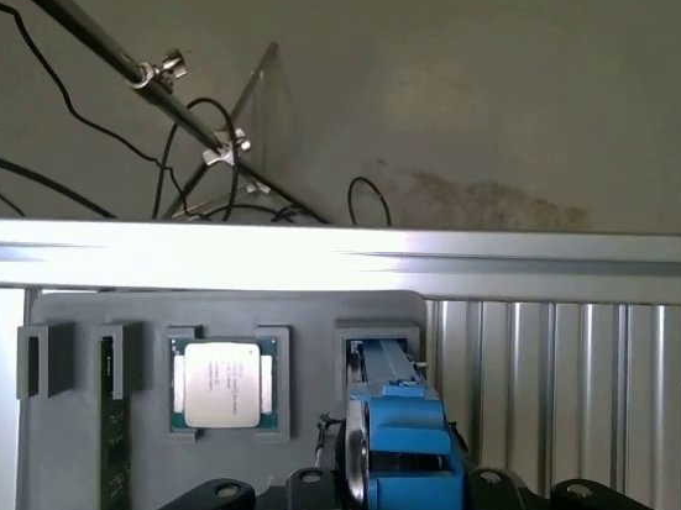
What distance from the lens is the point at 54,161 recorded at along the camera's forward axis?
3.646 feet

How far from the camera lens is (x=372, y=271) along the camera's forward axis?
26.1 cm

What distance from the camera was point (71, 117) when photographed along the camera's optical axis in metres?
1.117

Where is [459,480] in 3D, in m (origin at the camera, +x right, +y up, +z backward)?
(0.024, -0.045, -0.095)

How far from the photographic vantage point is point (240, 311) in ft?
0.832

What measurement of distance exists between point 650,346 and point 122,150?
1.118 meters

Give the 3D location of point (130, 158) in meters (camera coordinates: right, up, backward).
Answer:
(-0.478, 0.219, -1.110)

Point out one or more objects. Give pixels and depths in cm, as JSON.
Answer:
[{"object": "ribbed table", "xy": [572, 388], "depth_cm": 26.0}, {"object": "memory stick", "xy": [108, 448], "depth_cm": 23.8}, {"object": "disk", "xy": [402, 431], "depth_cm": 10.0}, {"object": "chip", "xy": [224, 383], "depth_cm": 23.9}]

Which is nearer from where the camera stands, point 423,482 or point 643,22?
point 423,482

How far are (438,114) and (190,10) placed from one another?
2.041ft

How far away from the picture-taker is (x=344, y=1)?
3.708ft

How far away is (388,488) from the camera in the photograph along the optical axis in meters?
0.095

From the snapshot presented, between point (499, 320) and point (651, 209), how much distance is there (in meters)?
1.065

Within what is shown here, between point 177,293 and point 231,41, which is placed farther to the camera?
point 231,41

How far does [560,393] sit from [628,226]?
3.327 feet

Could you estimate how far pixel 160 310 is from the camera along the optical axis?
0.254m

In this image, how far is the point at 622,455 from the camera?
10.17 inches

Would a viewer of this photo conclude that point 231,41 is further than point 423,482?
Yes
